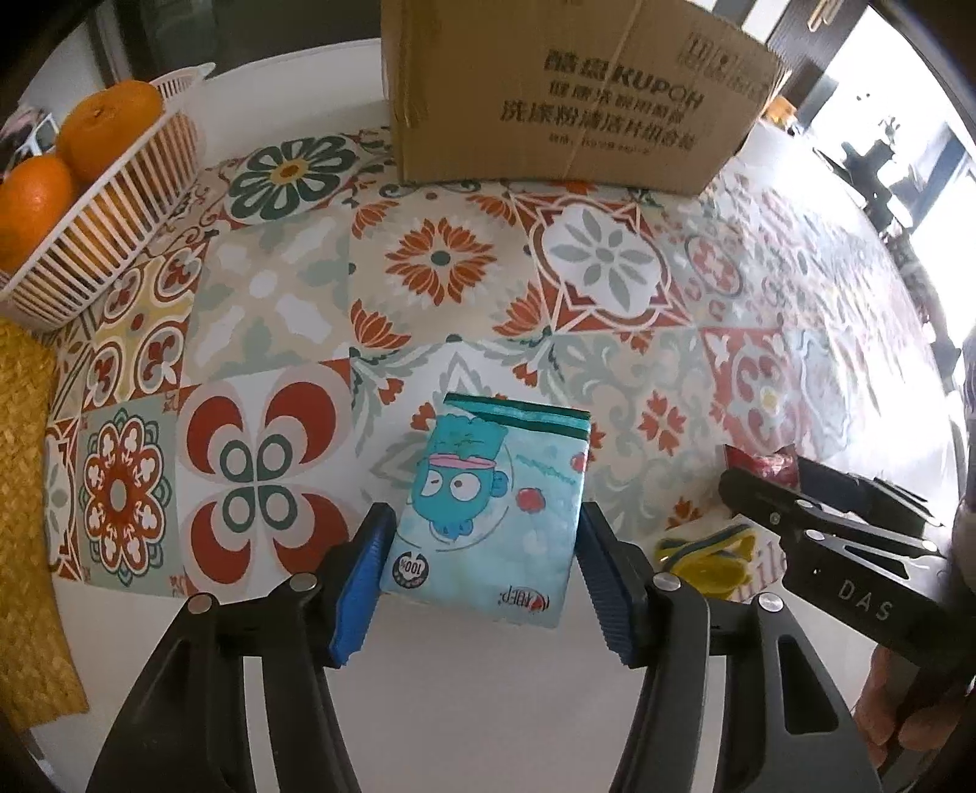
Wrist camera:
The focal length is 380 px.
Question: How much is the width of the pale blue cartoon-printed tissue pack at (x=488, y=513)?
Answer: Around 4.9 cm.

